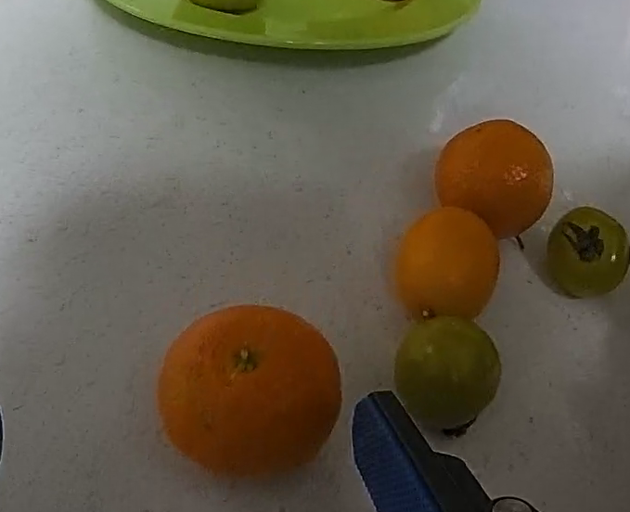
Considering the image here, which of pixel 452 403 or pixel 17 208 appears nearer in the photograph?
pixel 452 403

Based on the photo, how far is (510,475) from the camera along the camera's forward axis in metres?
0.14

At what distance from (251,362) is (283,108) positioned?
132mm

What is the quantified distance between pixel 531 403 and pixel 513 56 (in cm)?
18.9

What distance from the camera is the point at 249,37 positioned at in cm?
21.7

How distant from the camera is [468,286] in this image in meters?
0.15

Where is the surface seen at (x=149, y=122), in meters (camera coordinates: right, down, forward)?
(-0.062, -0.051, 0.206)

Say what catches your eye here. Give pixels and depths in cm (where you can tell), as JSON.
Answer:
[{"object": "green fruit", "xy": [446, 371], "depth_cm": 13.4}, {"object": "green tomato", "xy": [588, 250], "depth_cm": 16.6}, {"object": "big orange", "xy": [250, 390], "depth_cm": 11.3}, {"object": "green plate", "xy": [282, 23]}]

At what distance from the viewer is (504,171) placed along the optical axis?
16.8 centimetres

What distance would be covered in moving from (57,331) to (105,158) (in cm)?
7.2

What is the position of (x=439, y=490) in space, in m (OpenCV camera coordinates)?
(0.021, 0.037, 0.085)

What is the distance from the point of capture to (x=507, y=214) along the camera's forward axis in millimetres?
171

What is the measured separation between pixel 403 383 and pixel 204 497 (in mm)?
56

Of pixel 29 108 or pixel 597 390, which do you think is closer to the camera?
pixel 597 390

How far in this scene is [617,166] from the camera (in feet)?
0.76

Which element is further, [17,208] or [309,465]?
[17,208]

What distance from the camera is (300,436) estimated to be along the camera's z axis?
4.67 inches

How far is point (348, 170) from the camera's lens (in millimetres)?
203
